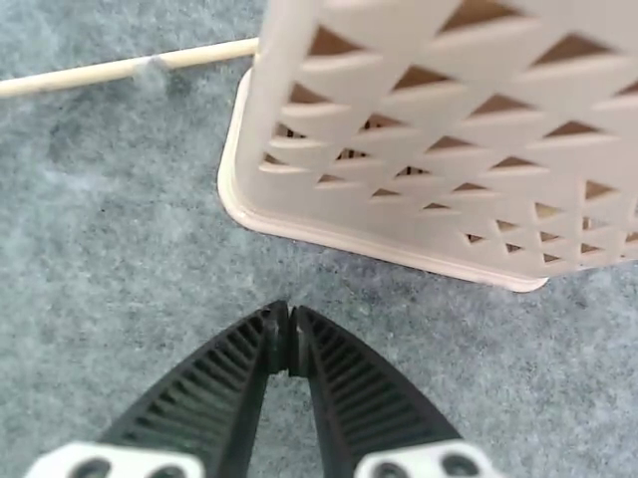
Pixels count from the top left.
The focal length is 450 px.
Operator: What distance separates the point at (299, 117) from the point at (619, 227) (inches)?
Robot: 3.6 in.
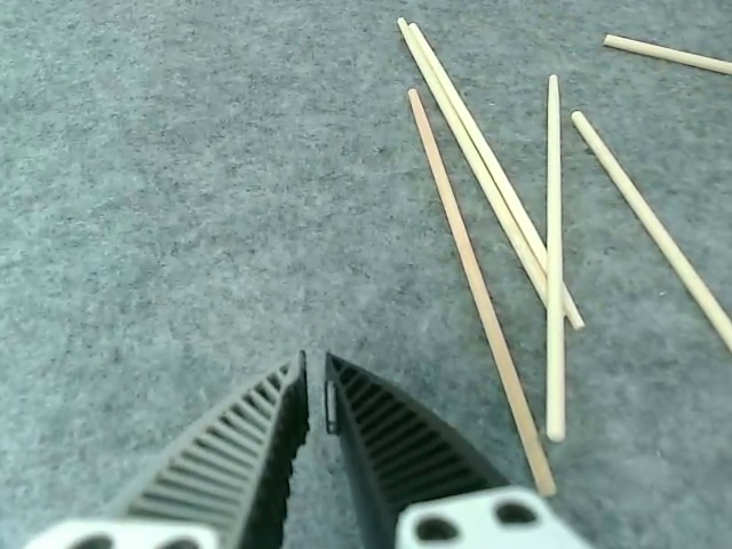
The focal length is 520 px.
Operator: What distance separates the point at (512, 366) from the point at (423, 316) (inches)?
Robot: 1.5 in.
